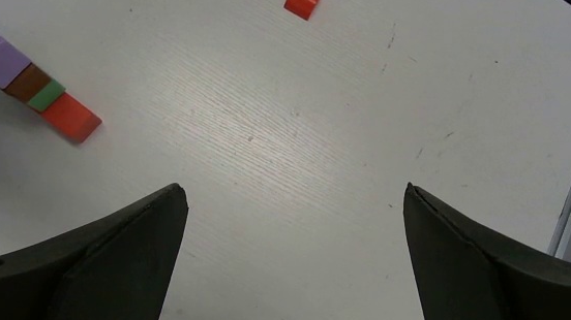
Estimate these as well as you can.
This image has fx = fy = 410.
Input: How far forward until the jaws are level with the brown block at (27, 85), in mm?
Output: 158 millimetres
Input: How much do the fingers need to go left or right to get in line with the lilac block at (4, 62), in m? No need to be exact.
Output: 0.22 metres left
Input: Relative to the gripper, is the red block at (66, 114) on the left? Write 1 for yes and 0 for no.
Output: 1
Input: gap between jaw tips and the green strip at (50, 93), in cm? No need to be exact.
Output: 31 centimetres
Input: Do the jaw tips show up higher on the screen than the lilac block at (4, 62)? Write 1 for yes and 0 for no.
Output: 0
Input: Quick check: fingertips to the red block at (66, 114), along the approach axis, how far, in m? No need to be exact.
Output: 0.17 metres
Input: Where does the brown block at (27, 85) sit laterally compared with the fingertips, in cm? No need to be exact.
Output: 22 centimetres left
